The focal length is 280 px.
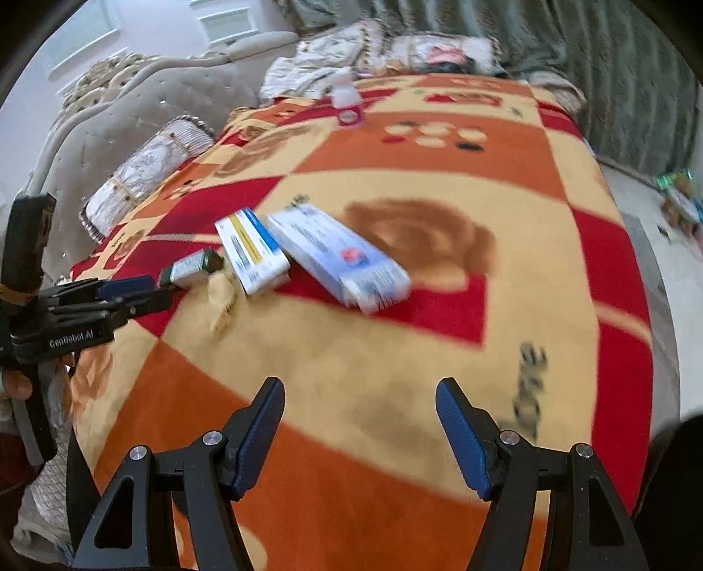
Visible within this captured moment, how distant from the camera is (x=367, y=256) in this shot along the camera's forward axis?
0.587ft

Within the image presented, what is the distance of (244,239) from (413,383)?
188mm

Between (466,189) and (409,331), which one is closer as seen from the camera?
(409,331)

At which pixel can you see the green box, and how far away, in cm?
(190, 268), 22.6 cm

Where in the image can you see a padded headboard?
(113, 129)

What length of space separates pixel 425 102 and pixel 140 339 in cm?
62.1

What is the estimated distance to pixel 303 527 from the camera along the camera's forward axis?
0.10 metres

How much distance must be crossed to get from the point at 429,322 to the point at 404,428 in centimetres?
6.5

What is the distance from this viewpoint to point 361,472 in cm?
11.5

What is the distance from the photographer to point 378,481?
4.36 inches

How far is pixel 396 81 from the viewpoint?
2.307ft

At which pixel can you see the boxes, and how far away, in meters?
(340, 254), 0.177 meters

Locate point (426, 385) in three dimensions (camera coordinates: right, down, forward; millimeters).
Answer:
(41, 53, 138)

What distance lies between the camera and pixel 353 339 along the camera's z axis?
6.56 inches

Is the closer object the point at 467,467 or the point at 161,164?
the point at 467,467

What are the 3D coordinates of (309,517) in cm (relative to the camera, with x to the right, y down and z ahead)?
(-2.3, 11.8, 10.3)

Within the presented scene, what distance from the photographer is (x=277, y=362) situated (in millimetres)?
169

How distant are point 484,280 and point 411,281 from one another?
0.05 m

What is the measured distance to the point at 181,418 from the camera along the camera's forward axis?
15.6 centimetres

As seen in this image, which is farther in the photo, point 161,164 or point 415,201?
point 161,164
